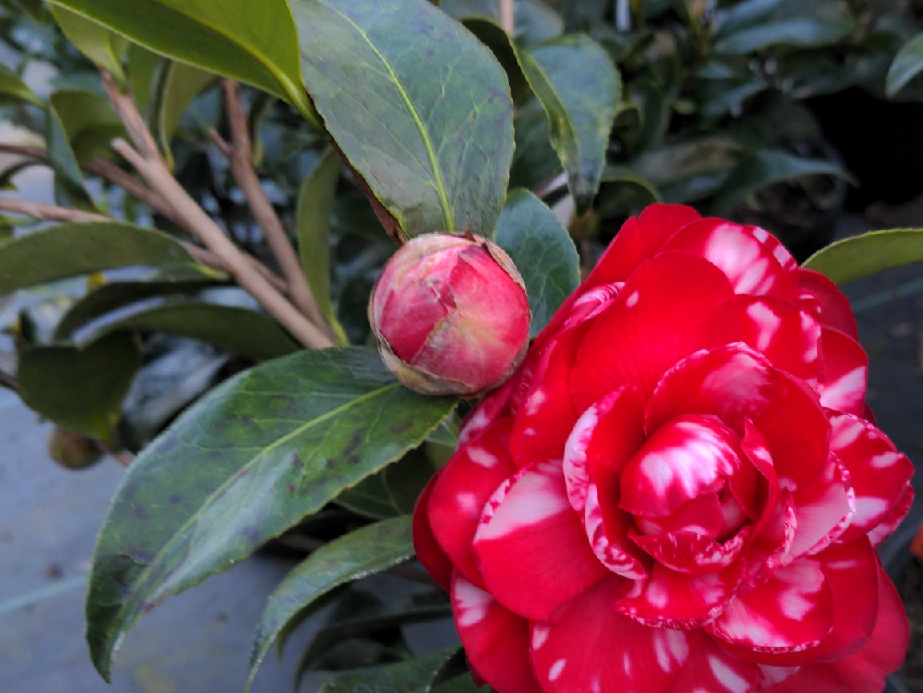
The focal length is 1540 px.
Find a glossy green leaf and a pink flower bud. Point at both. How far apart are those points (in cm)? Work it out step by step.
Glossy green leaf: pixel (246, 476), depth: about 29.5 cm
Pink flower bud: pixel (449, 314), depth: about 27.6 cm
Gap in the image plane: about 5.0 cm
Depth gap = 29.5 - 27.6 = 1.9 cm
Total distance = sqrt(gap in the image plane^2 + depth gap^2) = sqrt(5.0^2 + 1.9^2) = 5.3 cm
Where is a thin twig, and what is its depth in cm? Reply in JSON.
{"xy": [201, 222], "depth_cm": 38.7}
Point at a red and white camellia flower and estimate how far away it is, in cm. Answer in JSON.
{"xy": [673, 506], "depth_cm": 27.2}
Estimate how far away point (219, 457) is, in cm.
29.8
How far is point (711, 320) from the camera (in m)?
0.278
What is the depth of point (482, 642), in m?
0.286
